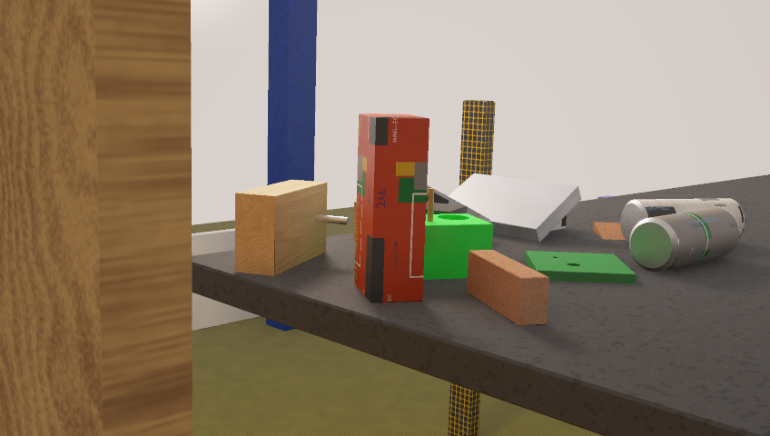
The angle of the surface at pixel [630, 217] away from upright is 0 deg.
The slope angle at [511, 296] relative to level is 90 deg.
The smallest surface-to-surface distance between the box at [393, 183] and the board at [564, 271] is 12.7 centimetres.
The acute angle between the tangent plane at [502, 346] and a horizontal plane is 0 deg.
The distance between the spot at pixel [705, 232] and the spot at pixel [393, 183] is 36.1 centimetres.
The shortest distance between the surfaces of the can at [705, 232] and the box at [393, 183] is 24.6 centimetres.
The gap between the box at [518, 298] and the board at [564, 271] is 6.8 centimetres.
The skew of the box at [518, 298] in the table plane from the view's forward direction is 17 deg.
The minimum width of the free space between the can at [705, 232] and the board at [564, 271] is 1.3 centimetres.
